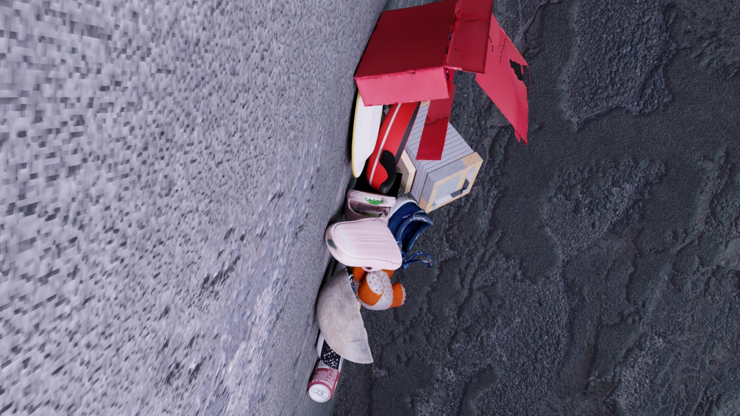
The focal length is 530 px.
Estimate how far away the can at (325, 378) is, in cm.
127.6
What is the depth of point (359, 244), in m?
0.909
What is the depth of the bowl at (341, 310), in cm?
98.2
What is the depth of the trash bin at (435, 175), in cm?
136.7
